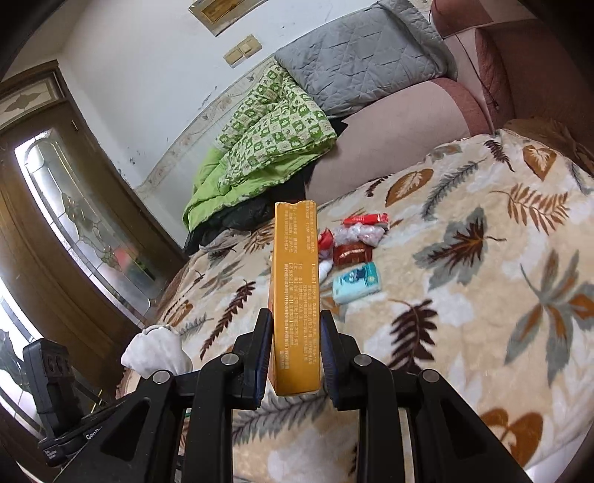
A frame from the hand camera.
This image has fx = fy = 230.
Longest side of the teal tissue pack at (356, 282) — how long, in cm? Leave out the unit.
7.5
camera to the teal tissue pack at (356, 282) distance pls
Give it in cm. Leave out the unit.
33.2
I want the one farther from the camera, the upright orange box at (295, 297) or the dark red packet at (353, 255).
dark red packet
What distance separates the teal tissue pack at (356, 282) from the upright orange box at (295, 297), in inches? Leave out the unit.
9.7
